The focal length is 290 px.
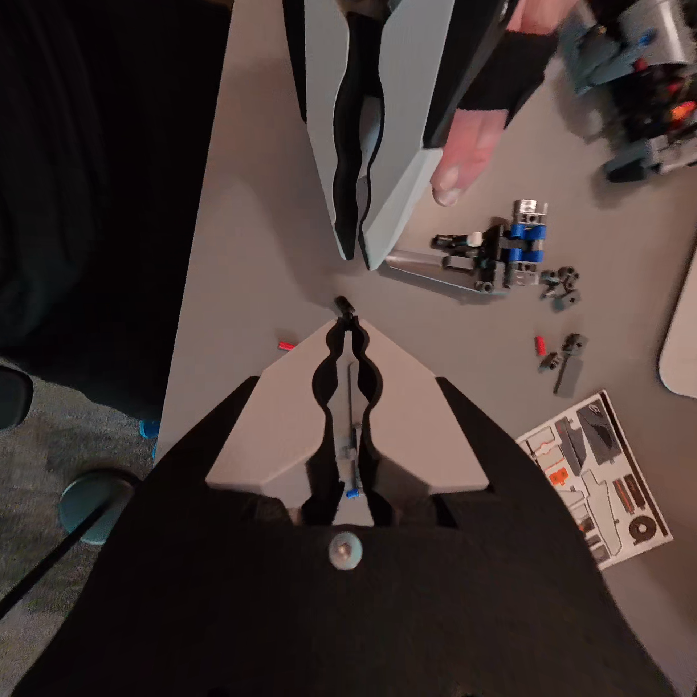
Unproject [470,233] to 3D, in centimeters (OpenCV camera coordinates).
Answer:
(9.0, -8.5, 21.6)

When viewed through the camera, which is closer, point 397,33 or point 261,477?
point 261,477

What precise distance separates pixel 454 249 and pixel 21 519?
55.06 inches

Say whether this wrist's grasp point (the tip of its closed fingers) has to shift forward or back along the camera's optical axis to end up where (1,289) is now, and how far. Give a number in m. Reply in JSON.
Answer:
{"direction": "forward", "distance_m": 0.064}

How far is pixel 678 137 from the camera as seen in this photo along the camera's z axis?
19.9 cm

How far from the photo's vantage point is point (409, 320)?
218mm

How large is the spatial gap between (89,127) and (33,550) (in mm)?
1305

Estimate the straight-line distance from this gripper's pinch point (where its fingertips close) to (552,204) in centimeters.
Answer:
19.5

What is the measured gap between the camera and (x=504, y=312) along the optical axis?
22.9cm

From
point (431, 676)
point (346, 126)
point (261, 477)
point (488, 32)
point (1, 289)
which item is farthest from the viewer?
point (1, 289)

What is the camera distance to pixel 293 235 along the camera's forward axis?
0.20 meters

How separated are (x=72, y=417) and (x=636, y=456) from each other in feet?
4.11

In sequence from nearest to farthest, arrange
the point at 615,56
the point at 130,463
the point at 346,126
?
the point at 346,126, the point at 615,56, the point at 130,463

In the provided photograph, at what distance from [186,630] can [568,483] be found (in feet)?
1.01

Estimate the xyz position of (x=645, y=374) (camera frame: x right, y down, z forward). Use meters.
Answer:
(0.260, 0.023, 0.257)

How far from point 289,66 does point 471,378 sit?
0.809 feet

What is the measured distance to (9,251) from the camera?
8.00 inches

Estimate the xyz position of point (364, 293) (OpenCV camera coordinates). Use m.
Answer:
(0.012, -0.039, 0.210)

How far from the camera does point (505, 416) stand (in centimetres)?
24.1

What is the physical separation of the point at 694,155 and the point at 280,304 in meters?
0.30

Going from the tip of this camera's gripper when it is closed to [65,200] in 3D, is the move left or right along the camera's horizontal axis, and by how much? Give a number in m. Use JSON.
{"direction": "left", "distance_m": 0.212}

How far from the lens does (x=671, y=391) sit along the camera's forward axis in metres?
0.26

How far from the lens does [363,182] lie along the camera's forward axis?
0.20 m

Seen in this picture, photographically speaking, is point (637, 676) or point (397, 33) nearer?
point (637, 676)

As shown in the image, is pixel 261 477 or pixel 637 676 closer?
pixel 637 676

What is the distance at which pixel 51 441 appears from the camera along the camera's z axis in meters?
0.88

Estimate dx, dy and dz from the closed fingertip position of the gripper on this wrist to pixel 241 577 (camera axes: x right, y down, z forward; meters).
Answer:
(-0.017, 0.051, -0.106)
